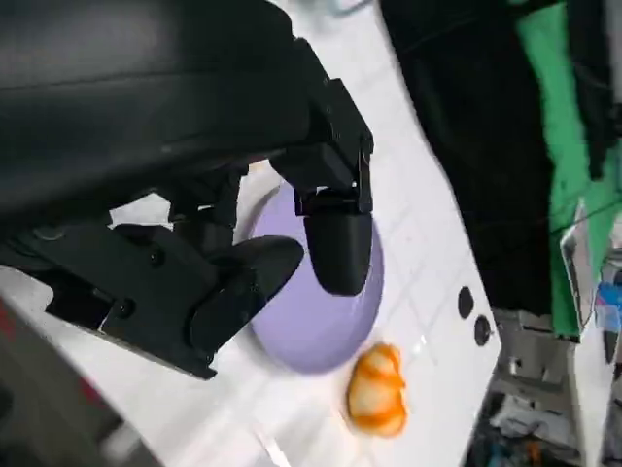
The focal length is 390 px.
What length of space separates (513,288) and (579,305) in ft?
0.473

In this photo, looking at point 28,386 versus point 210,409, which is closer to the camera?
point 210,409

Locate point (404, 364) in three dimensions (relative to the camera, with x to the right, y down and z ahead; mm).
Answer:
(121, 178, 523)

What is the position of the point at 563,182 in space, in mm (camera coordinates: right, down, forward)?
(514, -110, 789)

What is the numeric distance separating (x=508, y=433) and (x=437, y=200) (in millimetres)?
2107

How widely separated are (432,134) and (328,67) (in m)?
0.462

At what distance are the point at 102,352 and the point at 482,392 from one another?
2.198 feet

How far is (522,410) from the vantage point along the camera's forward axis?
2176 millimetres

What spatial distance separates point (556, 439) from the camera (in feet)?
6.699

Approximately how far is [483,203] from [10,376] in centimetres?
107.9

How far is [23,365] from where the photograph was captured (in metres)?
0.791

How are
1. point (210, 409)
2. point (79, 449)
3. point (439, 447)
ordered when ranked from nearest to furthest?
point (210, 409) < point (439, 447) < point (79, 449)

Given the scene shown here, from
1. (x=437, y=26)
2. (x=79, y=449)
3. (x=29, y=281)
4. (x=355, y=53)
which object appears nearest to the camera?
(x=29, y=281)

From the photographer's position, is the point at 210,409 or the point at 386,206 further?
the point at 386,206

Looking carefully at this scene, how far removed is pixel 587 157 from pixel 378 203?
0.754 metres

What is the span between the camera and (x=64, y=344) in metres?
0.241

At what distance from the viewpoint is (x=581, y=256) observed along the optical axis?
901mm

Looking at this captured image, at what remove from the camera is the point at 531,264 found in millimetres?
890

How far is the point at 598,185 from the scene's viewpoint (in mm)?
1028

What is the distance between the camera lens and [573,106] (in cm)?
83.9

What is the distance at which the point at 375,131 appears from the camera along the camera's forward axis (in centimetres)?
50.0

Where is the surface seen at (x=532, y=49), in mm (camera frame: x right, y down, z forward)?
(387, -334, 678)

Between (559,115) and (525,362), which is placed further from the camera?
(525,362)
